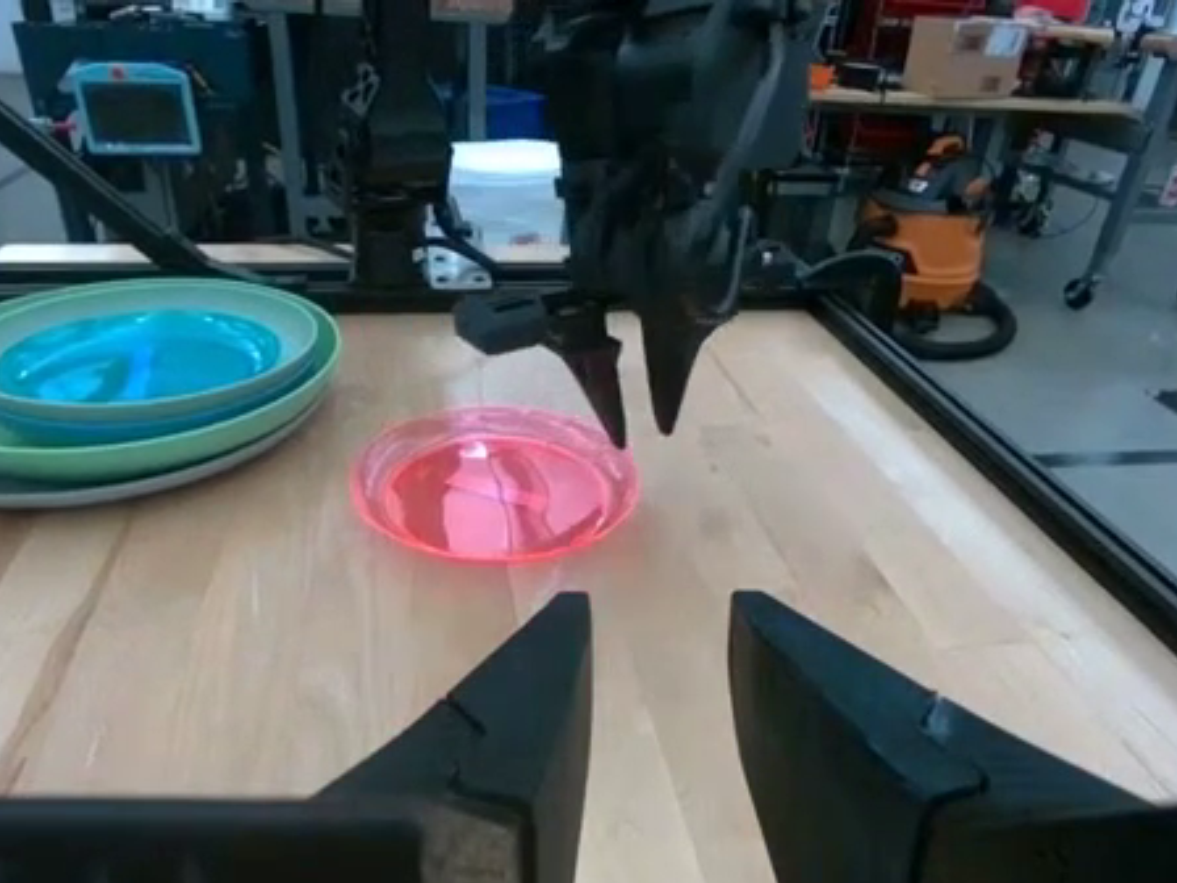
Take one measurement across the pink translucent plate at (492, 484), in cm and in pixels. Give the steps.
Actual span ~ 15.9 cm
Edges: (353, 484), (637, 484)
Span in pixels = 637 - 353 = 284 px
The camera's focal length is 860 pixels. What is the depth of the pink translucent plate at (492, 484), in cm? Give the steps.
Distance from the camera = focal length * actual span / span in pixels = 860 * 15.9 / 284 = 48.1 cm
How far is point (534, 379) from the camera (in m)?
0.60
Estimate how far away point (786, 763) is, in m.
0.09
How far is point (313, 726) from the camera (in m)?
0.33
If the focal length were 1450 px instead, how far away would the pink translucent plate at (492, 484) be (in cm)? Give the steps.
Distance from the camera = focal length * actual span / span in pixels = 1450 * 15.9 / 284 = 81.2 cm
